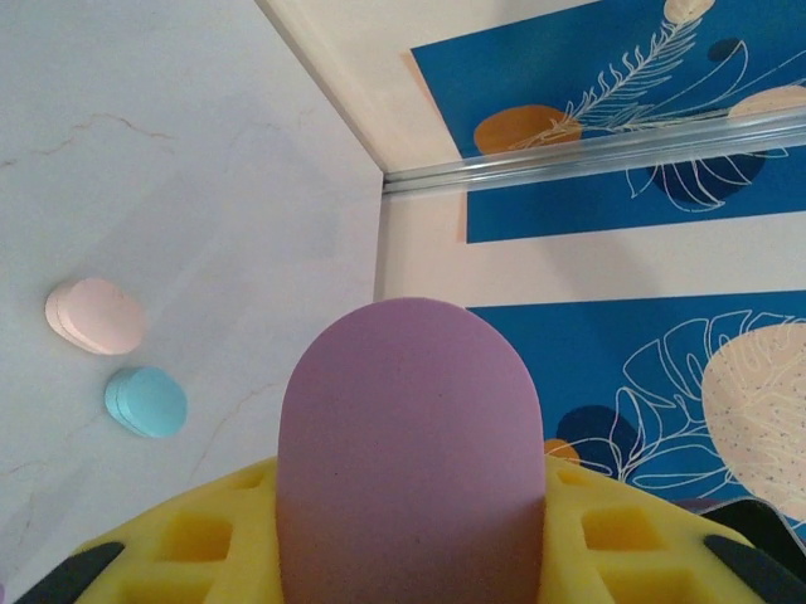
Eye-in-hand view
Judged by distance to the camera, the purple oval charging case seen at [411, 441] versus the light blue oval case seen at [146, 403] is closer.
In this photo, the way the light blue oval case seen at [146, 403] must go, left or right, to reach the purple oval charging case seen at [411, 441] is right.
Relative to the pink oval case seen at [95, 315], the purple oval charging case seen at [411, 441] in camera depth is closer.
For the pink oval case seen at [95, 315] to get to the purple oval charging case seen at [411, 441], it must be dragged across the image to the right.
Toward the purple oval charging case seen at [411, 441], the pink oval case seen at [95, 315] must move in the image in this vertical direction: down.
